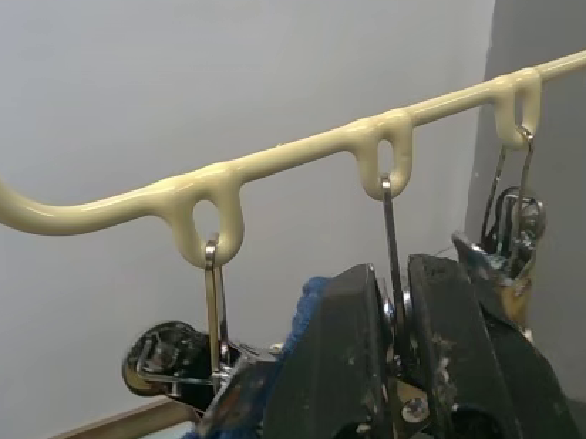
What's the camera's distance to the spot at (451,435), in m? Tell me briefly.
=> Roughly 0.062 m from the viewpoint.
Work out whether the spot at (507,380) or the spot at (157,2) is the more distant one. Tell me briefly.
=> The more distant is the spot at (157,2).
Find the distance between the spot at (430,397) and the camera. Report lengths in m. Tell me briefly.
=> 0.067 m, roughly.
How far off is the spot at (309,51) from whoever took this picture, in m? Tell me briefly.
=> The spot at (309,51) sits about 0.740 m away.
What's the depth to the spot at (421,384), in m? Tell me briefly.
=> It's roughly 0.088 m from the lens.
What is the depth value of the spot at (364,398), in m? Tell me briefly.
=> It's about 0.066 m away.
